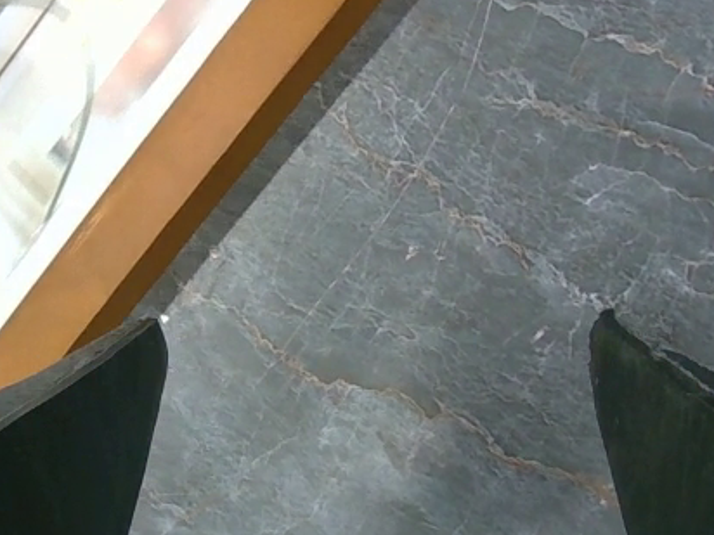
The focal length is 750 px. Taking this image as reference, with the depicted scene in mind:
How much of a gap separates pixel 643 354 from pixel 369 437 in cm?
10.4

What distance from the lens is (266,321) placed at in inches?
8.36

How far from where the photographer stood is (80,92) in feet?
0.726

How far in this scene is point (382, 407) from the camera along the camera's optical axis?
0.674 feet

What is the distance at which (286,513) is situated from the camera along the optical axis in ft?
0.705

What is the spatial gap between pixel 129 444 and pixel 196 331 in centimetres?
8.9

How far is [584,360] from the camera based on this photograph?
0.191 meters

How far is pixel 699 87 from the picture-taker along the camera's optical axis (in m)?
0.179

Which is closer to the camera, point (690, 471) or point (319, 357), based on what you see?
point (690, 471)

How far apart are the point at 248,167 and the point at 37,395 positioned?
4.68 inches

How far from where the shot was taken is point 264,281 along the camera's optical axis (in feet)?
0.695

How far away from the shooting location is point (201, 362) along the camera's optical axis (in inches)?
8.60

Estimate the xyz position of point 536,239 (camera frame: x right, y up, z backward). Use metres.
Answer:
(0.046, 0.007, -0.192)

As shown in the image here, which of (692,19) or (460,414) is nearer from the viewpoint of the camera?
(692,19)

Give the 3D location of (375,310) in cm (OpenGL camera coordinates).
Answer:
(0.5, -1.2, -20.4)

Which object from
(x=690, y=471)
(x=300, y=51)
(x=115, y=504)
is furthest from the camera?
(x=300, y=51)

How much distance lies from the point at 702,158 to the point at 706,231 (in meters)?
0.018

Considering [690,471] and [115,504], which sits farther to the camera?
[115,504]

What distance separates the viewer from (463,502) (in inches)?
7.94

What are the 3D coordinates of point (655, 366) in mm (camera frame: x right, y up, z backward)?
(46, -15, -112)

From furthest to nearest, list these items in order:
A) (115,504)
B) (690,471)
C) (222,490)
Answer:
(222,490), (115,504), (690,471)

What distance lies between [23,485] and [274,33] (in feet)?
0.465

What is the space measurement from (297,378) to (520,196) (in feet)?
0.260
